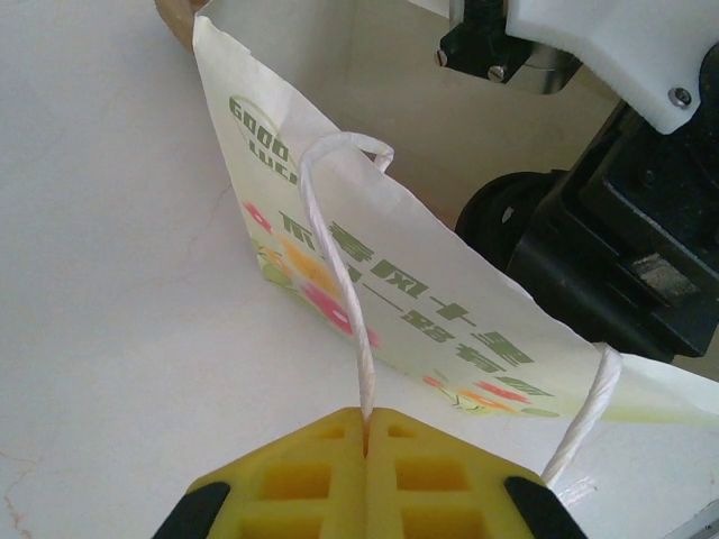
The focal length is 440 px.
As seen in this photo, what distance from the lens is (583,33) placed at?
0.111 meters

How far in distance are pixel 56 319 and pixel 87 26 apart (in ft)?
0.967

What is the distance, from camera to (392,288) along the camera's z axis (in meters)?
0.178

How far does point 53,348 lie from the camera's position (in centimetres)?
33.5

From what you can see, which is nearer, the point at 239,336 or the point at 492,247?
the point at 492,247

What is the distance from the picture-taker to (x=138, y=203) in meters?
0.380

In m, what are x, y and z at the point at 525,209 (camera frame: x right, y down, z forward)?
(0.075, -0.027, 0.199)

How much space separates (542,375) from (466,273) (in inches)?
2.38

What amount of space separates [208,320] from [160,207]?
0.111 meters

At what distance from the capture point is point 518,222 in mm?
197

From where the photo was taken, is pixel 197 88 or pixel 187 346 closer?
pixel 187 346

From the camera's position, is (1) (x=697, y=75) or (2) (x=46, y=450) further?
(2) (x=46, y=450)

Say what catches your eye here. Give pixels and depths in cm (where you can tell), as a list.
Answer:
- white cord handle [363, 382]
- paper bag [448, 327]: 17.9 cm

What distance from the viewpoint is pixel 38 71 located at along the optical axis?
40.8 centimetres

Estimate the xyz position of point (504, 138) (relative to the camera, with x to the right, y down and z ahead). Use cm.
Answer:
(10.3, -9.3, 31.4)

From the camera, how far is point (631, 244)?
4.41 inches

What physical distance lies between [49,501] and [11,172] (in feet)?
0.878

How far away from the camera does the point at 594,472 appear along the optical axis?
35.9 cm
